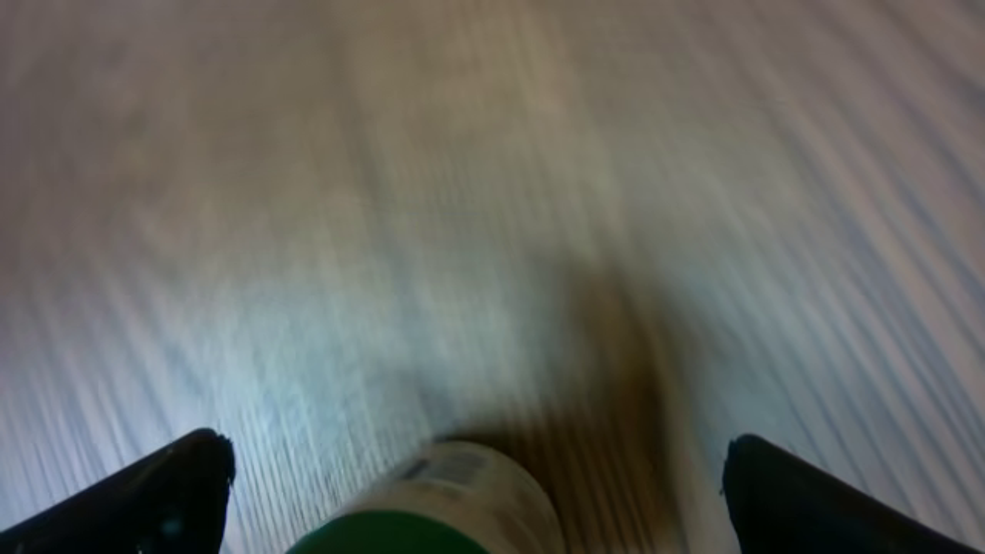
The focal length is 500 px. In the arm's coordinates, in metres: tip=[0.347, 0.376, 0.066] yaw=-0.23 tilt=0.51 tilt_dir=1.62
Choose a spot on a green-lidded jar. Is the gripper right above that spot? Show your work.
Green-lidded jar: pixel (459, 485)
Spot straight below the gripper: (521, 394)
Error right in the image ~ -0.012 m
Error up in the image ~ -0.015 m
Image right, in the arm's axes = (cos(yaw), sin(yaw)) = (cos(-0.23), sin(-0.23)) = (0.974, -0.228)
Image up, in the arm's axes = (-sin(yaw), cos(yaw)) = (0.228, 0.974)
Move = error right * image right + error up * image up = -0.012 * (0.974, -0.228) + (-0.015) * (0.228, 0.974) = (-0.015, -0.012) m
Target = tip + move = (0.347, 0.376) + (-0.015, -0.012) = (0.332, 0.364) m
Distance to move = sqrt((-0.015)**2 + (-0.012)**2) = 0.019 m
Lined up (within 0.02 m)? 0.019 < 0.02, so yes
